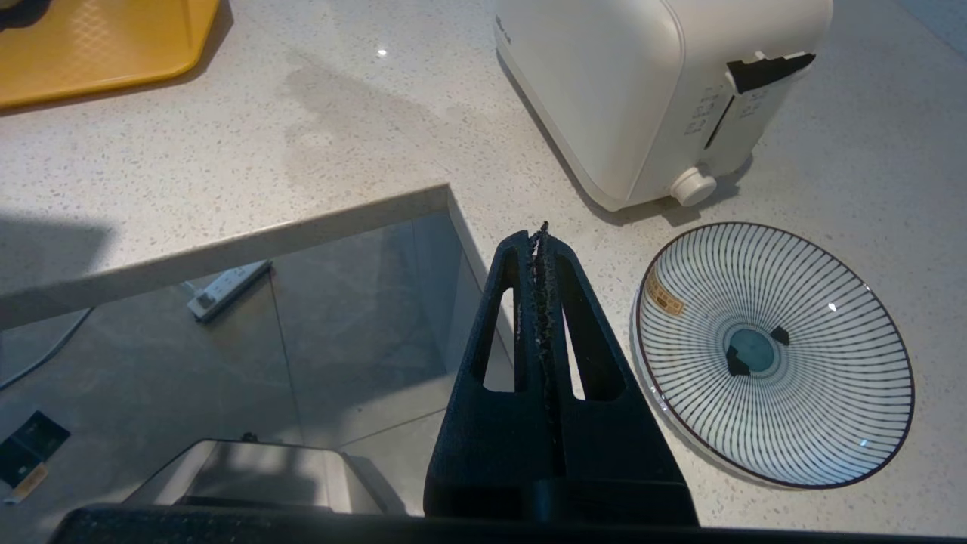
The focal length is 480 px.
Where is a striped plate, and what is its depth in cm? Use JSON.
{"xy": [770, 350], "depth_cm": 36.8}
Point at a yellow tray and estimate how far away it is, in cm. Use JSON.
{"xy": [102, 44], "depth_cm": 44.2}
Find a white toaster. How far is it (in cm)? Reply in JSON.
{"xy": [656, 78], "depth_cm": 27.4}
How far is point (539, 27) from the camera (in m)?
0.363
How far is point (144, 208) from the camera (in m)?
0.367
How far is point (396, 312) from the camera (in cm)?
122.9
